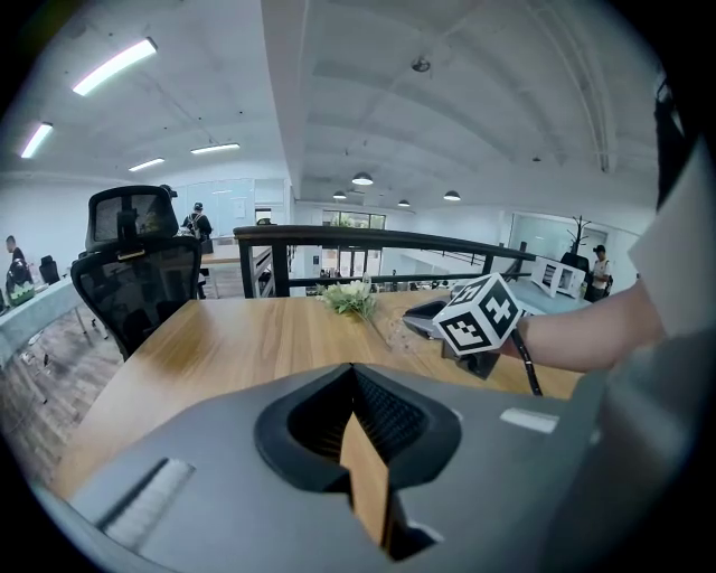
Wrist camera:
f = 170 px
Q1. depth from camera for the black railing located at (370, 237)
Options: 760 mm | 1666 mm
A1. 760 mm

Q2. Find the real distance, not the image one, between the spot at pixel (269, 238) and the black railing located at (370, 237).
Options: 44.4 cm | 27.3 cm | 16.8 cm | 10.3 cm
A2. 44.4 cm

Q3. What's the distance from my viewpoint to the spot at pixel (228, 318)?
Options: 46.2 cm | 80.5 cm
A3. 46.2 cm

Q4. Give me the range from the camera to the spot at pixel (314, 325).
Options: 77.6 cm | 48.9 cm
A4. 48.9 cm

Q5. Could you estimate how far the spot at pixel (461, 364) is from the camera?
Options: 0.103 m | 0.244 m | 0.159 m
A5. 0.244 m

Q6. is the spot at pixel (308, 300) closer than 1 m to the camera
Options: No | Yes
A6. Yes

